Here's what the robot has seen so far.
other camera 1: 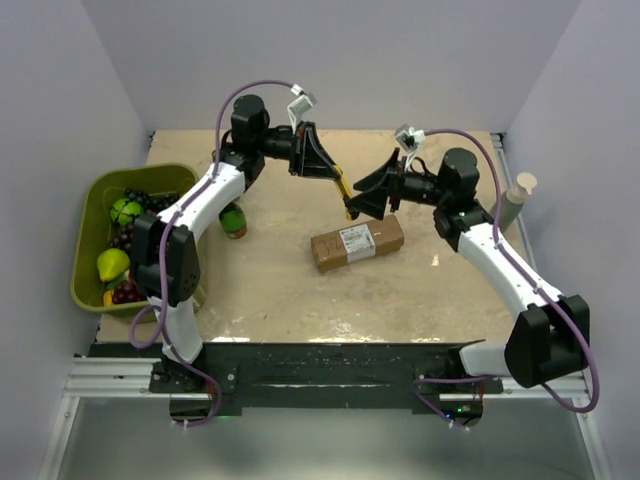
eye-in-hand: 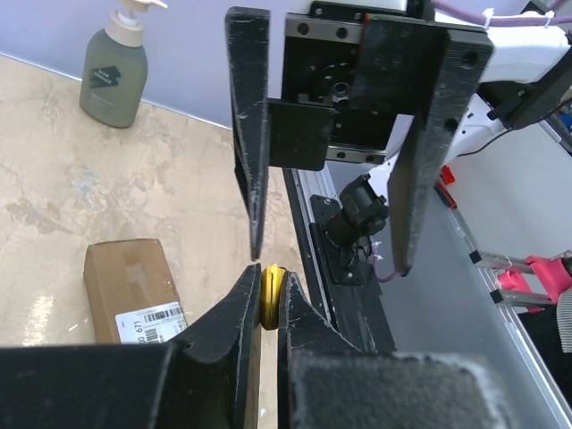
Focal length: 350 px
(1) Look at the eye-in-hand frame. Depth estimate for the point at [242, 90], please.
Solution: 0.175 meters
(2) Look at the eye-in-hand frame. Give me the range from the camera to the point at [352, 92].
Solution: 0.194 meters
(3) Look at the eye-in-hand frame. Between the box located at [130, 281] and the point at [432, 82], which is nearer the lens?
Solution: the point at [432, 82]
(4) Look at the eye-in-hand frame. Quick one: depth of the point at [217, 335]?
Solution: 0.078 meters
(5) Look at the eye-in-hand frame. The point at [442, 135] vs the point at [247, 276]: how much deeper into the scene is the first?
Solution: 0.049 meters
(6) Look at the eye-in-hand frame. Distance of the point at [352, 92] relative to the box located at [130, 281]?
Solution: 0.292 meters
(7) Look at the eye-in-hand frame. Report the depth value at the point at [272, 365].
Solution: 0.463 meters
